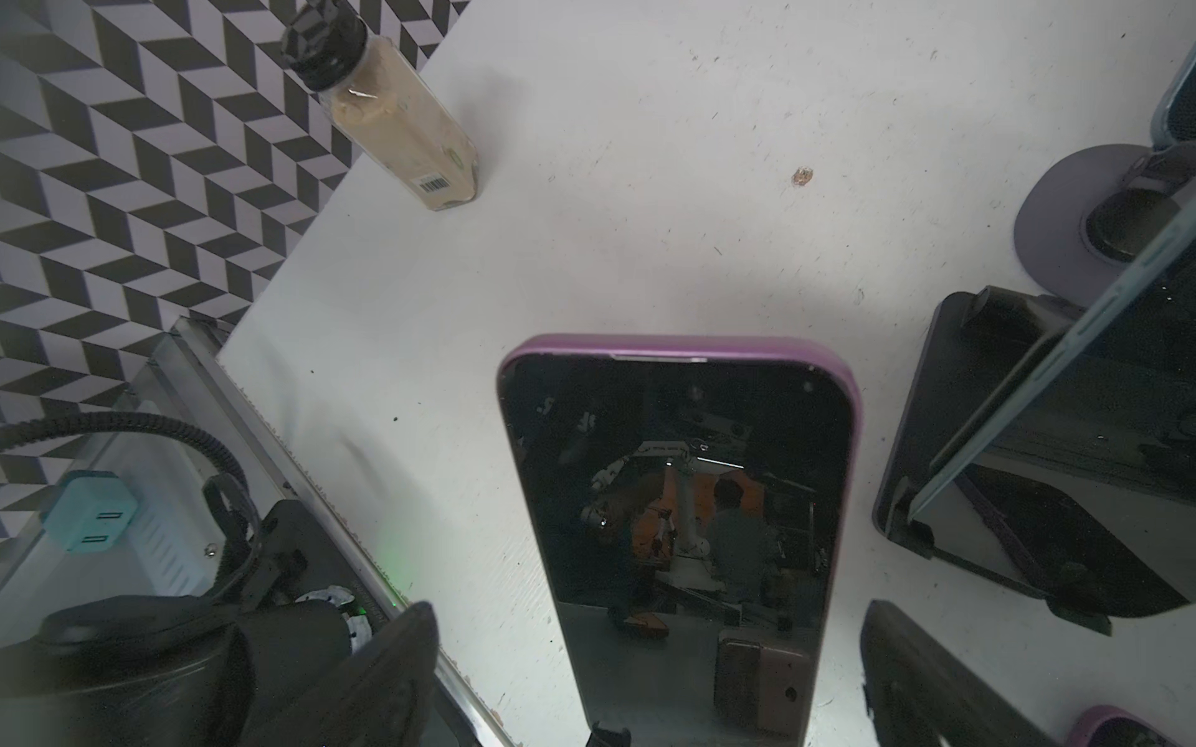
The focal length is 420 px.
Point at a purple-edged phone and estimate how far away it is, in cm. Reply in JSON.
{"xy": [683, 444], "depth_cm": 8.0}
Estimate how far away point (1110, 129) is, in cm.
19.9
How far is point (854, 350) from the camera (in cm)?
20.8
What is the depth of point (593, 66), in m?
0.298
